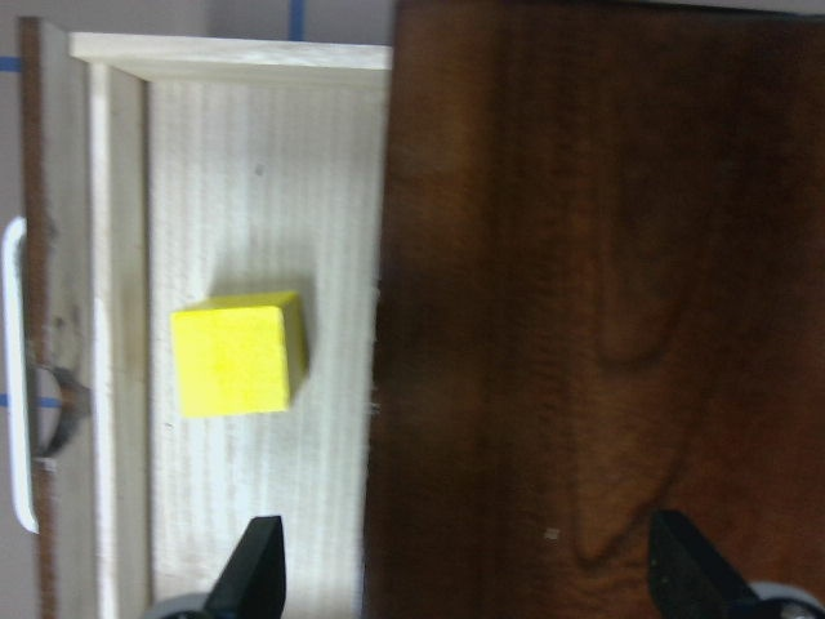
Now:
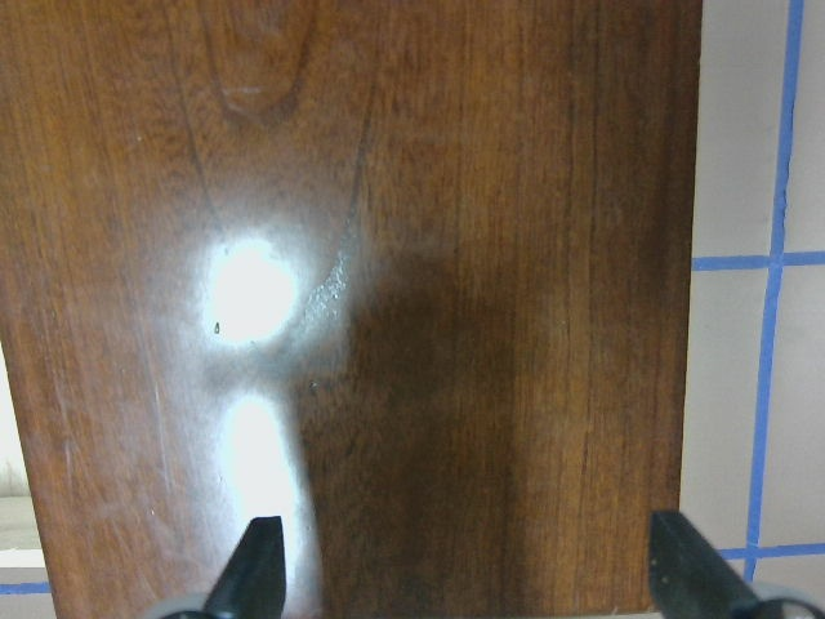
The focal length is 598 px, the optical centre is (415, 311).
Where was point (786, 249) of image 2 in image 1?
out of view
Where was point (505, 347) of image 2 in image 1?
hidden
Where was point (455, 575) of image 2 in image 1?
out of view
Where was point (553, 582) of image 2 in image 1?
out of view
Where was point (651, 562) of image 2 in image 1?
on the gripper
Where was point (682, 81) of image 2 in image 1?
out of view
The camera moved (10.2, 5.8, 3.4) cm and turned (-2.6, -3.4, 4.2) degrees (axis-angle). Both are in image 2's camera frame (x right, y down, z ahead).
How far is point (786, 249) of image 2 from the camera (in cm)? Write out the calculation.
Match in image 1: out of view, so can't triangulate
Depth by eye ~ 43.3 cm
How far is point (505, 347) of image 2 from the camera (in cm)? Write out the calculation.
Match in image 1: hidden, so can't triangulate
Depth by eye ~ 22.9 cm
